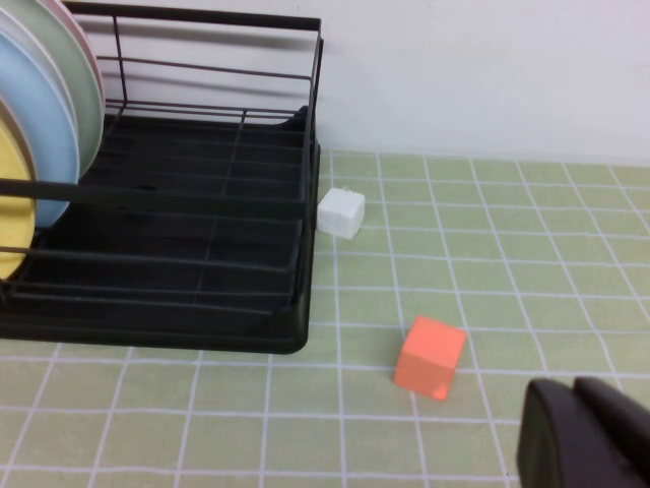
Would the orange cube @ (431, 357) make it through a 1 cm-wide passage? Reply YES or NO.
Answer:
NO
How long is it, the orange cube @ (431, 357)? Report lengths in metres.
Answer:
around 0.054 m
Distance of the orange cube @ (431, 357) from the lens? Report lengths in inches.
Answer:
Roughly 16.3 in from the viewpoint.
